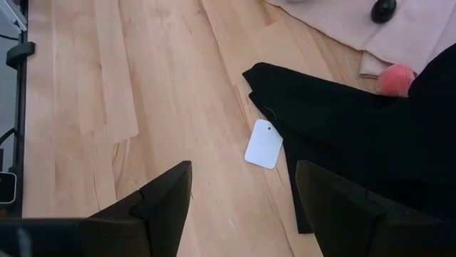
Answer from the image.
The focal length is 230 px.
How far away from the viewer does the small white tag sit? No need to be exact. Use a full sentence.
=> The z-distance from the camera to the small white tag is 26 cm.
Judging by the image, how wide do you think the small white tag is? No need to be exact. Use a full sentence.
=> The small white tag is roughly 4 cm across.
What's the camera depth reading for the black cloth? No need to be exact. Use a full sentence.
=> The distance between the lens and the black cloth is 23 cm.
